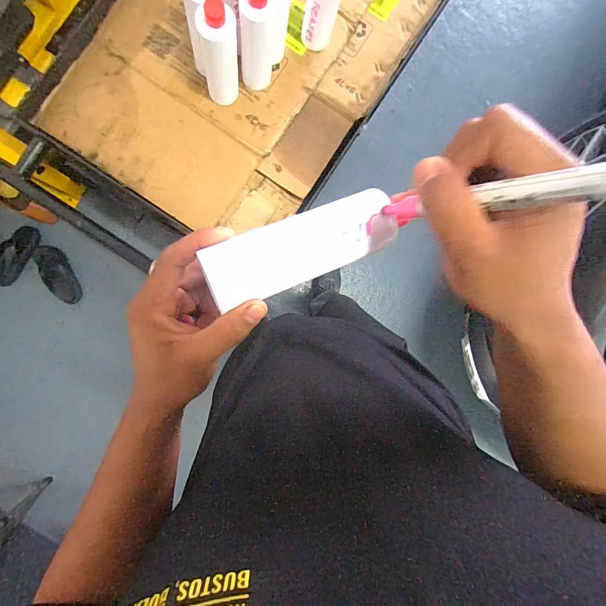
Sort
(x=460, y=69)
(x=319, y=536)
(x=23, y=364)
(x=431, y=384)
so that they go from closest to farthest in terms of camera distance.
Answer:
(x=319, y=536) < (x=431, y=384) < (x=23, y=364) < (x=460, y=69)

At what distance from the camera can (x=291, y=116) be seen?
1.820ft

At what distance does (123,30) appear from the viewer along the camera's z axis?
19.81 inches

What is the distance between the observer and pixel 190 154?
52.8cm

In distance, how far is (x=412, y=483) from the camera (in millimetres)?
353

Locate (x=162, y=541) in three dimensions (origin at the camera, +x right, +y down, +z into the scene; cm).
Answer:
(-12.1, 20.2, 28.0)

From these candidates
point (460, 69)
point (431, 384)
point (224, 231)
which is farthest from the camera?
point (460, 69)

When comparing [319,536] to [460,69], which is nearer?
[319,536]

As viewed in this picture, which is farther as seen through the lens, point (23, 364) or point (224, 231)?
point (23, 364)

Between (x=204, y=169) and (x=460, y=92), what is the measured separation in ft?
4.86

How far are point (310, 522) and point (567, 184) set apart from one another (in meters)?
0.35

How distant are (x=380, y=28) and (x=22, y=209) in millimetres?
1290

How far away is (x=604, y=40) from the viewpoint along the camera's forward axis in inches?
54.10

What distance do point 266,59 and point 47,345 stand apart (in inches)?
56.71

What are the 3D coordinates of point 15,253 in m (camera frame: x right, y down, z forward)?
(-1.108, -0.194, 1.186)

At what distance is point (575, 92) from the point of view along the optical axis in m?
1.46

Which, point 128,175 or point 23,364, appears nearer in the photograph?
point 128,175

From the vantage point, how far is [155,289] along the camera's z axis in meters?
0.23

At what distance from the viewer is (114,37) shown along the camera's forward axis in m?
0.50

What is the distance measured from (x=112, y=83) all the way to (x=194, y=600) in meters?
0.67

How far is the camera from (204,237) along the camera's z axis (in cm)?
22.0

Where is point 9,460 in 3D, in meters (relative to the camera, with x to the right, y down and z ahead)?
(-1.212, 0.643, 1.305)
